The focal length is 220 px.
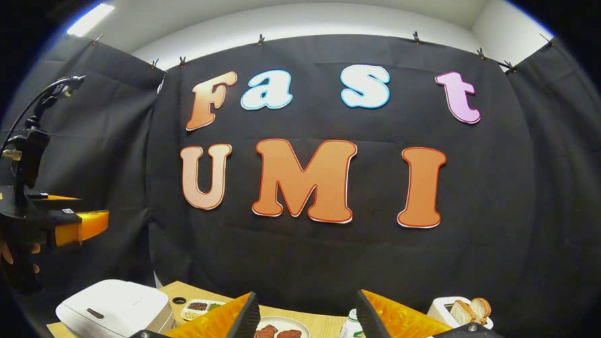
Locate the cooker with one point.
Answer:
(110, 309)

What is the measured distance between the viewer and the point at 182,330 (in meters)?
0.069

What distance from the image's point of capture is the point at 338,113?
77.2 centimetres

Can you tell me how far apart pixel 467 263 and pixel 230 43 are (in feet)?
5.424

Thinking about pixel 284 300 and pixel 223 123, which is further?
pixel 223 123

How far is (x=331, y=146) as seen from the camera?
754 mm

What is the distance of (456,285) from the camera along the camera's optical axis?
552 millimetres

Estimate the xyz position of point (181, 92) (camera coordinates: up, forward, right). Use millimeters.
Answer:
(503, 998, -641)

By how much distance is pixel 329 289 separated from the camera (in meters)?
0.681

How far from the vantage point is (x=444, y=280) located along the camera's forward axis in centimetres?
57.3

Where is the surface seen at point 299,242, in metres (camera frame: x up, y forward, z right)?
(-0.297, 0.737, -0.004)

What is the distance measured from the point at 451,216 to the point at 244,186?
788 millimetres

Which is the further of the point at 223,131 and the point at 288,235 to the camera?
the point at 223,131

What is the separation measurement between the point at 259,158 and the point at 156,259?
36.23 inches

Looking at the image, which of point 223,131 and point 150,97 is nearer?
point 223,131

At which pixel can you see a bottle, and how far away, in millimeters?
(349, 336), 324 millimeters

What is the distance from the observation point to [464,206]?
1.994 ft

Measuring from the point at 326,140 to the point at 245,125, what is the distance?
0.344 meters

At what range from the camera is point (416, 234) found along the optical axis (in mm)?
637
